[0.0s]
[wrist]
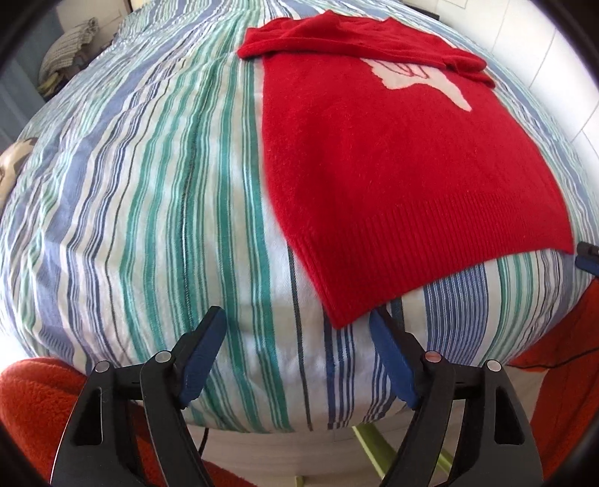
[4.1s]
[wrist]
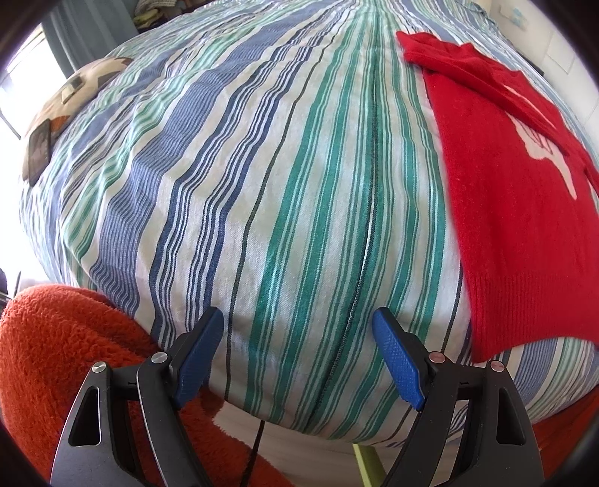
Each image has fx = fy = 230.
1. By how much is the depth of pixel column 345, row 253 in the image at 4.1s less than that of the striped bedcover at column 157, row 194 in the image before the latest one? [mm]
21
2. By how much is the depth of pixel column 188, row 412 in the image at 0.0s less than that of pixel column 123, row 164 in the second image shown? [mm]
40
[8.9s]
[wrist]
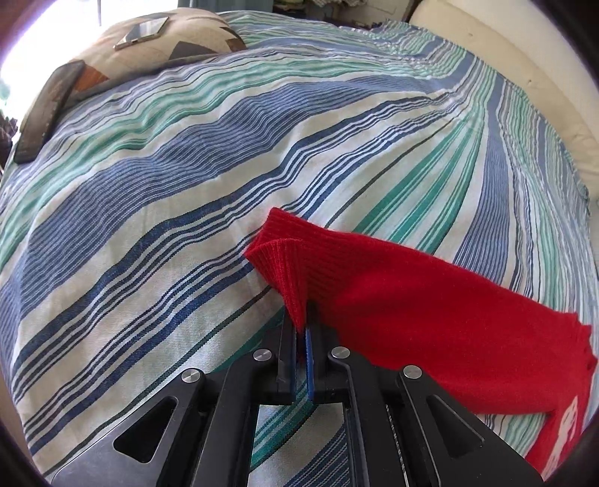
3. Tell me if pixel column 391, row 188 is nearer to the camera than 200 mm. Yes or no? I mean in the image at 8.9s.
yes
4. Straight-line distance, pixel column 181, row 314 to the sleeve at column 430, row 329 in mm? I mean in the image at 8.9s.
123
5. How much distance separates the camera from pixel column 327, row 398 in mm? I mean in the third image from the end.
117
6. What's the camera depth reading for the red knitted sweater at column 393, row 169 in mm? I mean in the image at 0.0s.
129
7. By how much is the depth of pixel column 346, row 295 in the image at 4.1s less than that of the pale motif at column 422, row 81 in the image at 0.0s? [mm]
64
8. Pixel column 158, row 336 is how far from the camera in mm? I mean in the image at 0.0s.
112
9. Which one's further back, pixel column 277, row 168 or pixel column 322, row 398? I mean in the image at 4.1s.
pixel column 277, row 168
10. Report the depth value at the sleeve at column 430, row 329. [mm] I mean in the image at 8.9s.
103
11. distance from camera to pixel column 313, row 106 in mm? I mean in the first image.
152
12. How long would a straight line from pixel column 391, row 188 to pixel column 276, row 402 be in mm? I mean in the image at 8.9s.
137
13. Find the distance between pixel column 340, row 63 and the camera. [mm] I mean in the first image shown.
183
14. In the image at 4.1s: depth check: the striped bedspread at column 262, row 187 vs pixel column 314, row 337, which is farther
striped bedspread at column 262, row 187
